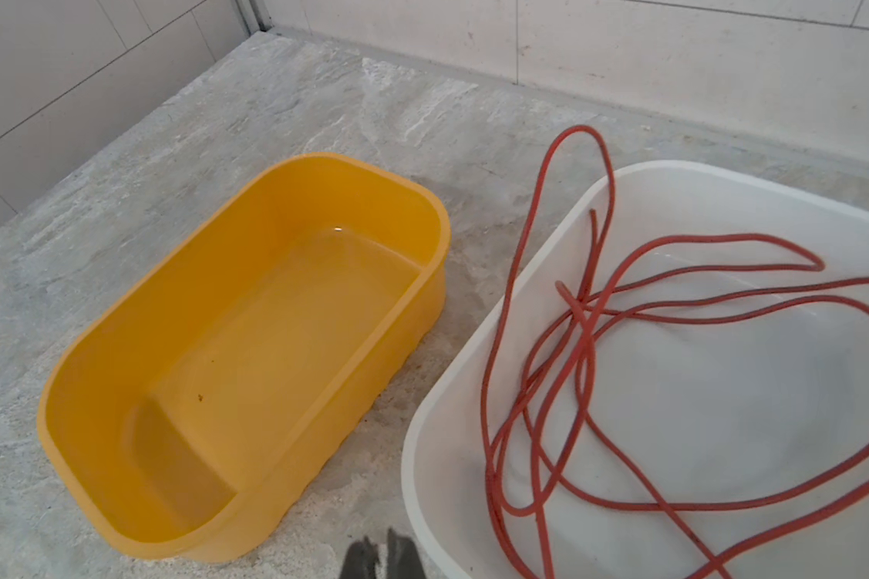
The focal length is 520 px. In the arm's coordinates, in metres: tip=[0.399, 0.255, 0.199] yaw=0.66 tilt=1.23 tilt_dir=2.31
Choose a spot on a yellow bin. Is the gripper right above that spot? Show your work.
Yellow bin: at (202, 402)
Where the gripper would land: below the image
Offset right in the image ≈ -0.159 m
Offset up in the image ≈ 0.154 m
Image right, in the arm's axes = (cos(yaw), sin(yaw)) = (cos(0.66), sin(0.66)) = (0.790, 0.613)
Image up, in the arm's axes = (-sin(yaw), cos(yaw)) = (-0.613, 0.790)
Move = offset right × image right + offset up × image up = -0.159 × (0.790, 0.613) + 0.154 × (-0.613, 0.790) = (-0.220, 0.024) m
New position = tip + move = (0.399, 0.255) + (-0.220, 0.024) = (0.179, 0.279) m
Length of the move = √((-0.220)² + 0.024²) = 0.221 m
Lined up (within 0.02 m)? 0.221 ≥ 0.02, so no
